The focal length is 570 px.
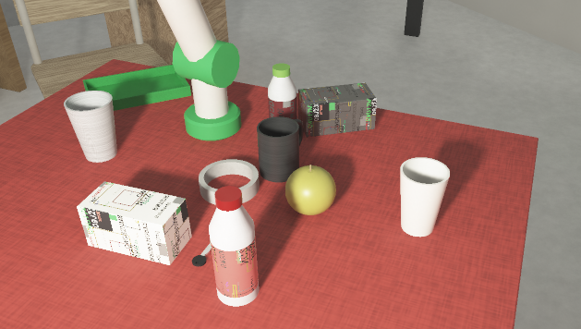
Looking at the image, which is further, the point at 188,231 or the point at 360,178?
the point at 360,178

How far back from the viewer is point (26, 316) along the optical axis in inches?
27.20

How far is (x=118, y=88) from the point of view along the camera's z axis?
1.195 metres

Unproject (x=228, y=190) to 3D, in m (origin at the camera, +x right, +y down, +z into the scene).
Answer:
(-0.069, 0.029, 0.636)

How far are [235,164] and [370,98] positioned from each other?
0.276 meters

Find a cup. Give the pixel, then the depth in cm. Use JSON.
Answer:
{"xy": [420, 195], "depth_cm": 74.3}

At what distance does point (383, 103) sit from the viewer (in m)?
2.832

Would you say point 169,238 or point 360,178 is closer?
point 169,238

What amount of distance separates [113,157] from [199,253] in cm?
30.1

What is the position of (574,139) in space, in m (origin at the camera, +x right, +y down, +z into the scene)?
(1.290, -0.116, 2.515)

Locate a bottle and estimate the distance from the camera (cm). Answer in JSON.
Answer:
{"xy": [282, 92], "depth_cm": 96.5}

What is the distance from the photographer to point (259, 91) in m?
1.182

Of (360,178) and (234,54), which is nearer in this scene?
(360,178)

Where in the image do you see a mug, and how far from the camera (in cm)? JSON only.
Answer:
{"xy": [279, 149], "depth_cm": 87.5}

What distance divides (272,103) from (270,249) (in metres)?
0.302

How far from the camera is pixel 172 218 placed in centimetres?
74.0

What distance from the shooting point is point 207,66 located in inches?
36.96

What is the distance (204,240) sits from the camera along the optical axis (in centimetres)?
79.7

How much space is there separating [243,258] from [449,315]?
0.258 metres

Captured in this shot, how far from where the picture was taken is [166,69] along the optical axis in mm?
1242
